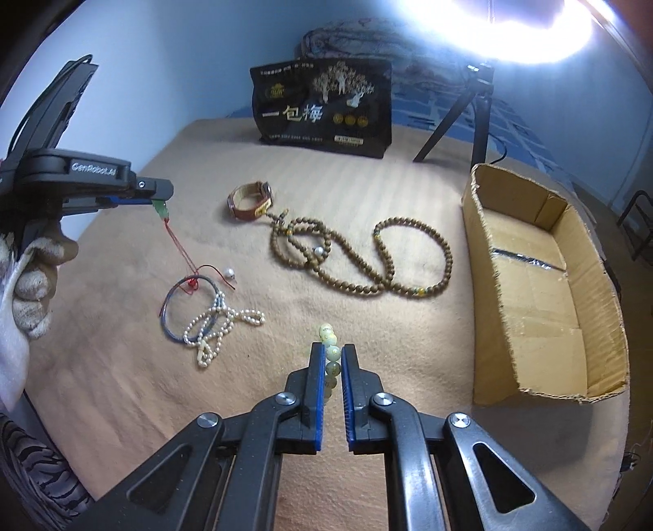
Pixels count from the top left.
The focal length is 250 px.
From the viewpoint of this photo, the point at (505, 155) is 408 mm away.
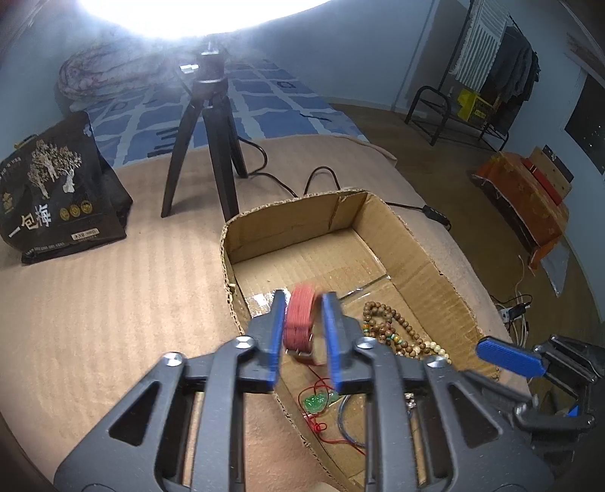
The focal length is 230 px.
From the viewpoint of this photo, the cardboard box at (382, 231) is 250 mm away.
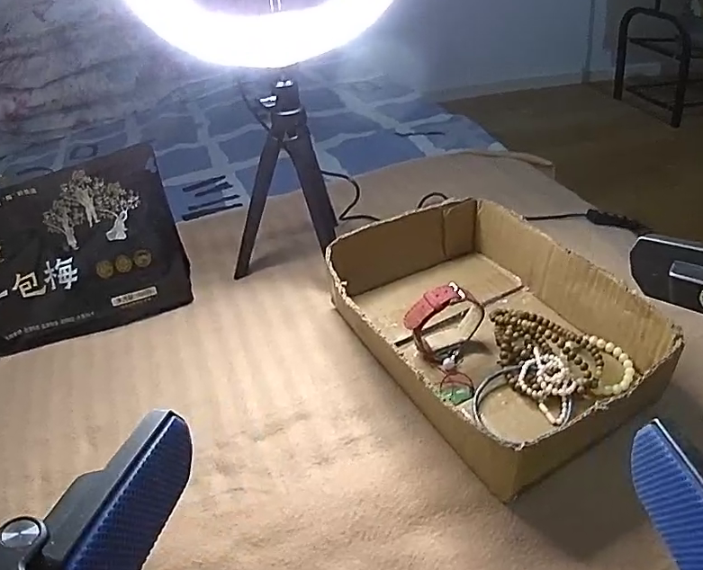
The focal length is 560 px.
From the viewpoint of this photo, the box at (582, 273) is 426 mm away.
